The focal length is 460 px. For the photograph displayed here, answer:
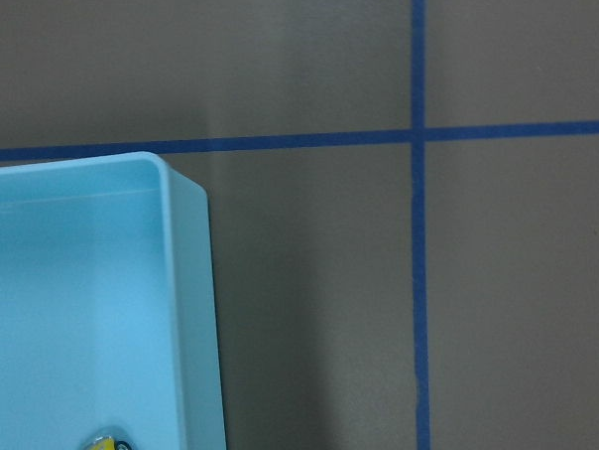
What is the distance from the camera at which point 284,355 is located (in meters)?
0.361

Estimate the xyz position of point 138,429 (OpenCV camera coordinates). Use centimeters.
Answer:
(-12.9, 16.3, 36.5)

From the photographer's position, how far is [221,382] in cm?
36.5

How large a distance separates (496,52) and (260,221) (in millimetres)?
223

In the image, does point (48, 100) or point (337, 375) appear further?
point (48, 100)

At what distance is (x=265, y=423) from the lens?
0.362 m

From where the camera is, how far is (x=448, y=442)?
349 mm

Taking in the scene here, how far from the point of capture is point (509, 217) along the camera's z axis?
0.346 meters

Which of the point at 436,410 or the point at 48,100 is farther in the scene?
the point at 48,100

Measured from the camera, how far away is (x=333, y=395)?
357 mm

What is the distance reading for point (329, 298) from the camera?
1.175ft

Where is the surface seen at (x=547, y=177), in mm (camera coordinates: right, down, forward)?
(187, -36, 344)

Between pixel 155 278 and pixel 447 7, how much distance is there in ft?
1.022

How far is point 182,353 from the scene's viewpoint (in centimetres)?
26.3

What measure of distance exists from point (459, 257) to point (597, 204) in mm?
109

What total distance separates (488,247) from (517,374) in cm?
9.7

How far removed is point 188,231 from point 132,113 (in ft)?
0.457

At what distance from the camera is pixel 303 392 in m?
0.359

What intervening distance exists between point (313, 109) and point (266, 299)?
15.5 cm

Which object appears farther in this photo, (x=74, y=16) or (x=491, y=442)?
(x=74, y=16)

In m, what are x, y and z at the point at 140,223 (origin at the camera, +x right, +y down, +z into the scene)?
(-0.127, -0.002, 0.367)
